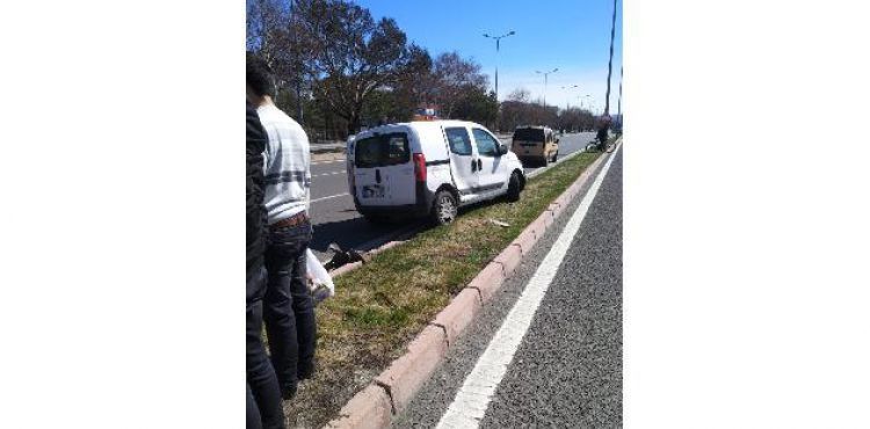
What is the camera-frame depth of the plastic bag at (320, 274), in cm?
296.5
